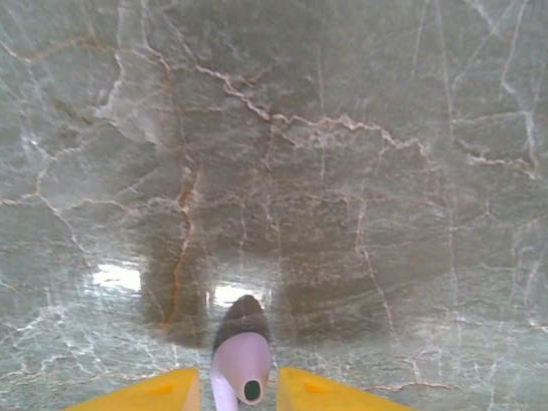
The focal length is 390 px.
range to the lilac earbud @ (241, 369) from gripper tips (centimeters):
0.5
